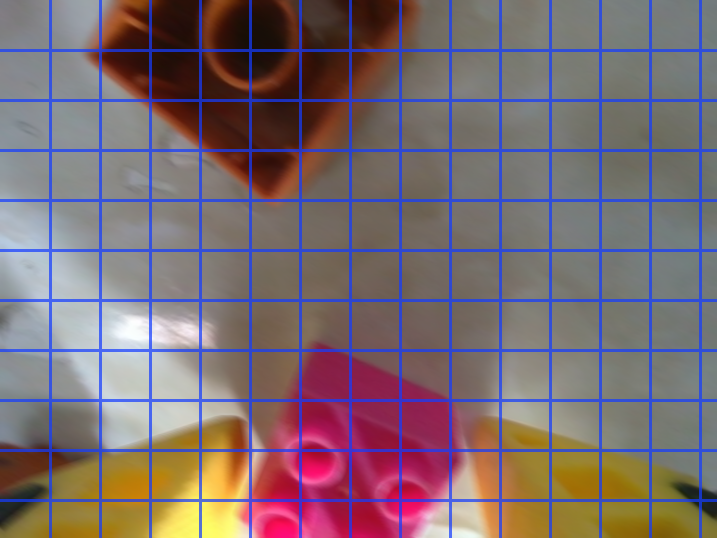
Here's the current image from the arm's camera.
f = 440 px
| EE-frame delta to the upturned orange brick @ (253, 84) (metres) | left by 0.01, up by 0.07, back by 0.01 |
